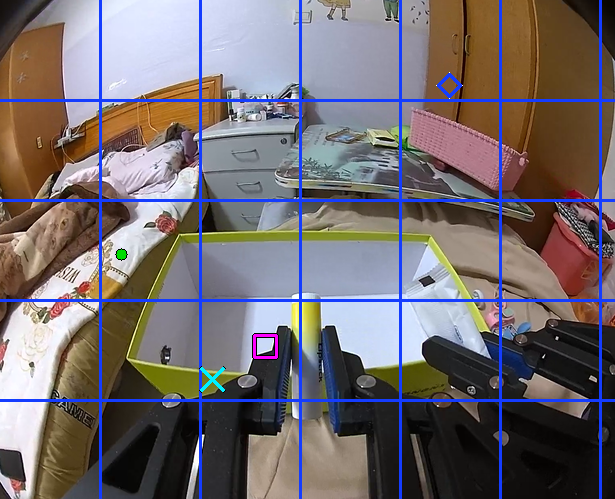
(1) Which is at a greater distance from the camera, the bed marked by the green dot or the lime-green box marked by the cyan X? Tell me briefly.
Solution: The bed is the more distant one.
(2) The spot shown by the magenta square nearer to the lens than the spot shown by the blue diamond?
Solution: Yes
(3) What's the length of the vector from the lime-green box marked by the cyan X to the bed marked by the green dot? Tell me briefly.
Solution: Just about 0.633 metres.
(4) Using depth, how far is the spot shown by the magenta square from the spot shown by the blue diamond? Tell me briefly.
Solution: It comes to 1.121 metres.
